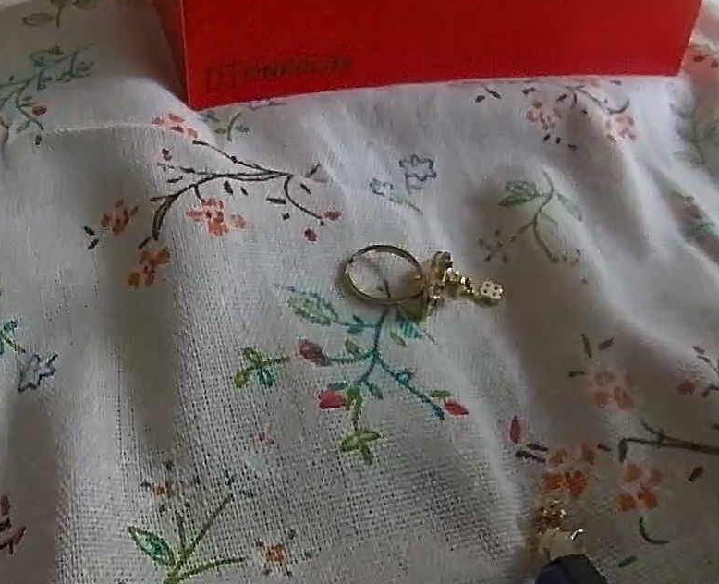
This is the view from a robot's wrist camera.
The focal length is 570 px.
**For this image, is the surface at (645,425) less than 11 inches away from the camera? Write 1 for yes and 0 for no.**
1

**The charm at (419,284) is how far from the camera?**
14.3 centimeters.

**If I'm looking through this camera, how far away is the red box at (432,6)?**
Maybe 17.9 centimeters.

